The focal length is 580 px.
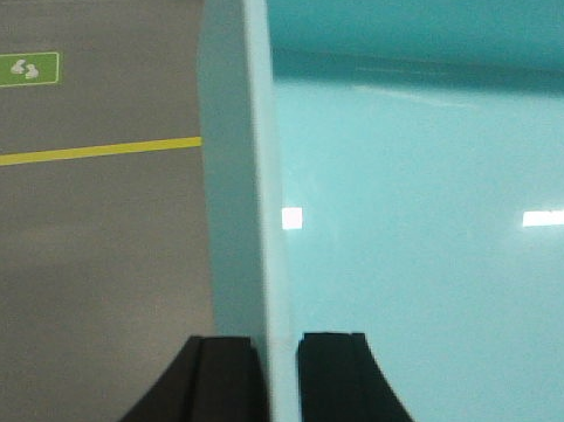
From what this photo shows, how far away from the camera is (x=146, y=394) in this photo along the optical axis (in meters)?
0.09

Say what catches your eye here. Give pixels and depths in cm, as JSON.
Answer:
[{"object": "blue bin", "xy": [432, 243], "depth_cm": 20.8}]

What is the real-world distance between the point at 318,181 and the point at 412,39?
6.7cm

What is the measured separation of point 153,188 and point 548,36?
1645 mm

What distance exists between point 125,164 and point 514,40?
172.7cm

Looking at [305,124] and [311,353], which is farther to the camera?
[305,124]

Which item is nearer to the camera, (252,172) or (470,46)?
(252,172)

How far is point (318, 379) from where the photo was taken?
97mm

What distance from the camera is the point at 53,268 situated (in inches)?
60.31

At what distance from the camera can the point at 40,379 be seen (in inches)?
55.89

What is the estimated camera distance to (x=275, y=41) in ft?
0.72

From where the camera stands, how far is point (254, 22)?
0.12 m

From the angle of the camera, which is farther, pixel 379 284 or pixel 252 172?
pixel 379 284

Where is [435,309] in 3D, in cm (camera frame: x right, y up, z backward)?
(5.3, -3.4, -20.0)

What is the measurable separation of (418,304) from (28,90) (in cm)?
206.8

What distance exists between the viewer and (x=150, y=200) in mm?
1766

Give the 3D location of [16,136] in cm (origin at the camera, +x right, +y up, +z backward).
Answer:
(-87.8, 24.8, -189.9)

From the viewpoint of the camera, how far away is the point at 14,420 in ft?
4.49
